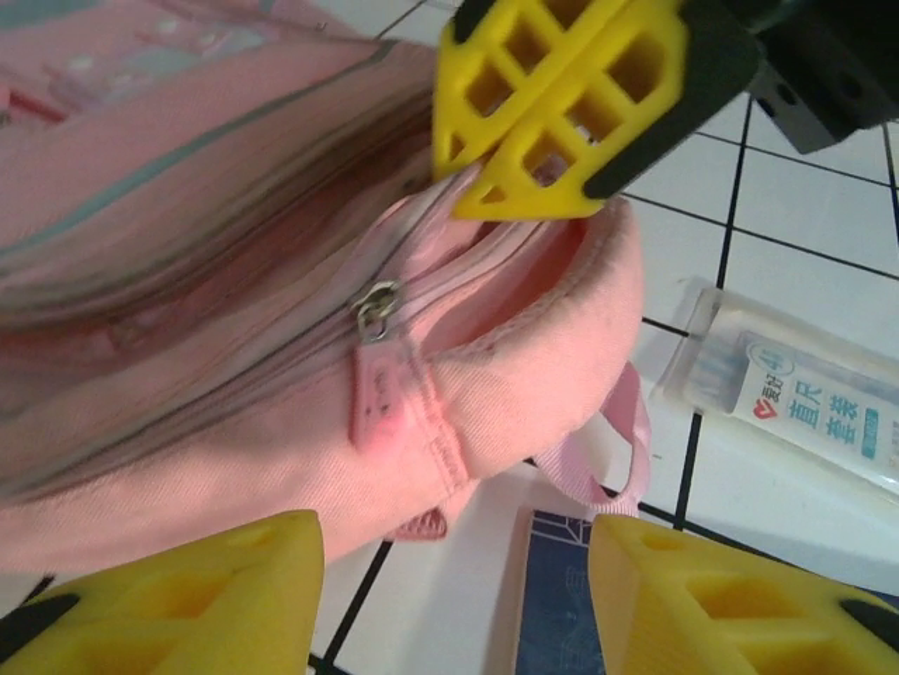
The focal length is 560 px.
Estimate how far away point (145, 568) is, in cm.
7.1
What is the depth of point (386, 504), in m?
0.15
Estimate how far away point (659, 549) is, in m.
0.08
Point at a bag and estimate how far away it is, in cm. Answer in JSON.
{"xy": [257, 324], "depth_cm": 14.0}
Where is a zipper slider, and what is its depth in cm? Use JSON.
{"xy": [379, 408], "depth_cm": 13.6}
